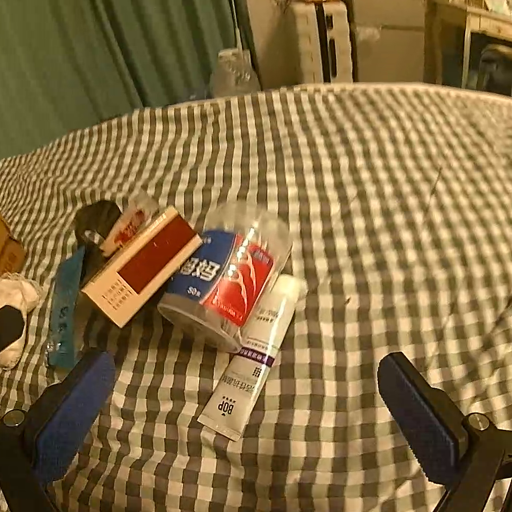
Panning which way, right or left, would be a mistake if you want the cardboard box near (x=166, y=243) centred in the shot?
right
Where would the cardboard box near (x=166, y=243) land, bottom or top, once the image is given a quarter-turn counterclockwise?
bottom
